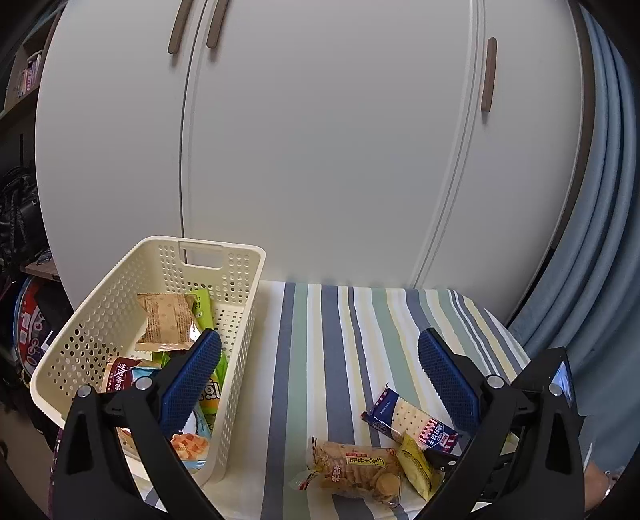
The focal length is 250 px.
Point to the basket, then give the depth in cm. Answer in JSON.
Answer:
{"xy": [239, 280], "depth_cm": 33.8}

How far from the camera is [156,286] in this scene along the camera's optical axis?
32.9 cm

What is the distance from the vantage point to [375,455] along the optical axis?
0.556ft

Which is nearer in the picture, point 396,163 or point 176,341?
point 176,341

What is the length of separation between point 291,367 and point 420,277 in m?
0.31

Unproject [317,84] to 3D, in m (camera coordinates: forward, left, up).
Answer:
(0.278, 0.001, 0.248)

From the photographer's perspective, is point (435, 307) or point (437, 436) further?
point (435, 307)

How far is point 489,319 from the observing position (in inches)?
17.11

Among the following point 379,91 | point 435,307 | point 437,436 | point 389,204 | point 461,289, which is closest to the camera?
point 437,436

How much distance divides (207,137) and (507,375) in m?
0.62

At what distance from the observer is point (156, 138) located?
0.29 meters

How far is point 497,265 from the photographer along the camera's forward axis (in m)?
0.47

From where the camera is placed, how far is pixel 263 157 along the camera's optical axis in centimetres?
32.9

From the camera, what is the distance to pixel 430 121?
0.31 meters

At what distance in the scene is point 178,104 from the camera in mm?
265

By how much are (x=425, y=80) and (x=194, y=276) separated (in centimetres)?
46.2

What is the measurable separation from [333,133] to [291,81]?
0.10 meters

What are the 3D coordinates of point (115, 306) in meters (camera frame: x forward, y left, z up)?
(0.228, 0.251, -0.054)
